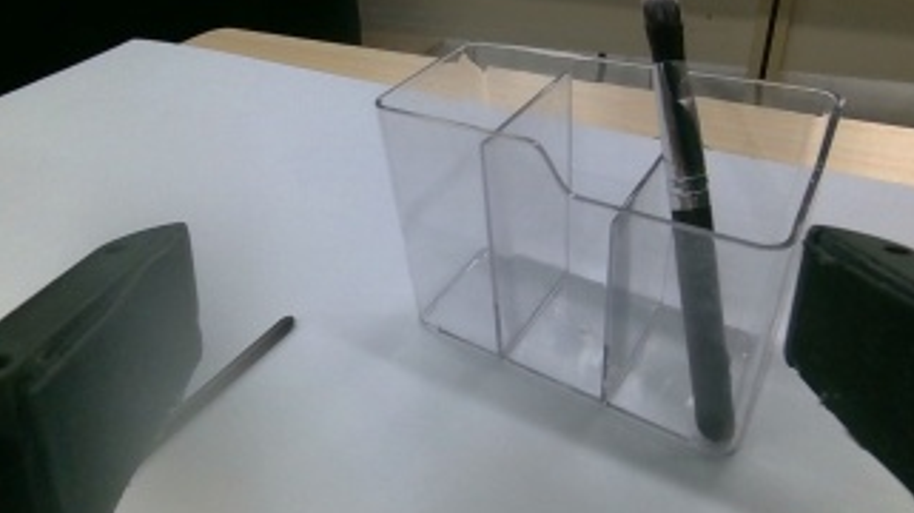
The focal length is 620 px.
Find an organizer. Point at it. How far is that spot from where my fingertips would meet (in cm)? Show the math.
Where the fingertips would meet: at (483, 239), depth ≈ 11.2 cm
Organizer: at (542, 235), depth ≈ 18.9 cm
Ahead = object depth - fingertip depth = 18.9 - 11.2 = 7.7 cm
Right of the fingertips ≈ 2.4 cm
Down from the fingertips ≈ 0.3 cm
Straight-line distance = √(ahead² + right² + down²) = √(7.7² + 2.4² + 0.3²) = 8.1 cm
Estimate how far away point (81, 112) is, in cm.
49.6
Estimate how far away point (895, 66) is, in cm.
122.3
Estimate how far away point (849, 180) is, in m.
0.30
